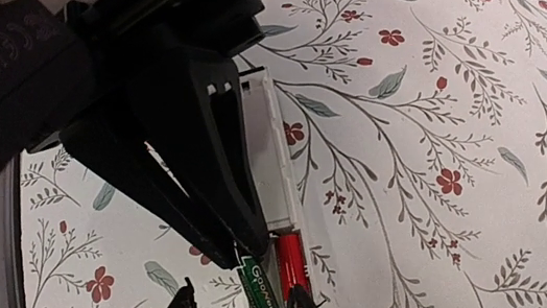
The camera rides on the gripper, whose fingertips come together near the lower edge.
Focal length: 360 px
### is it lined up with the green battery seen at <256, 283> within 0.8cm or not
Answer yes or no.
No.

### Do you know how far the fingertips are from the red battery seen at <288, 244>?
About 4.4cm straight-line.

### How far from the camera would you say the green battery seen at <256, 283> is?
I'd estimate 12.0cm.

